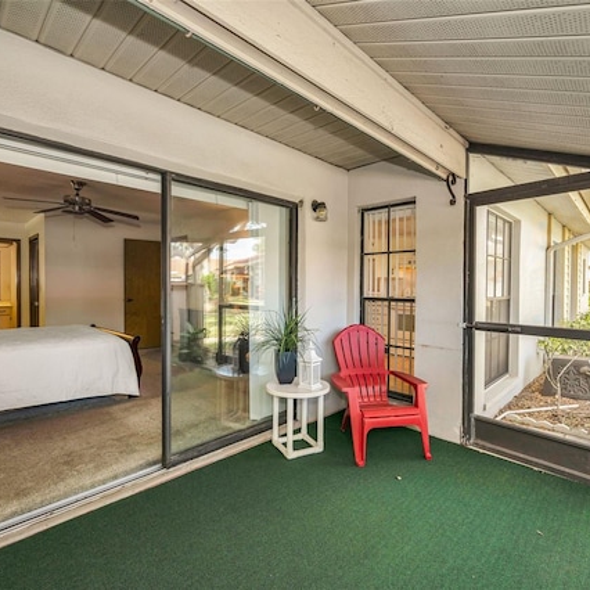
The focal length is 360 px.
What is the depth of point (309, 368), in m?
2.930
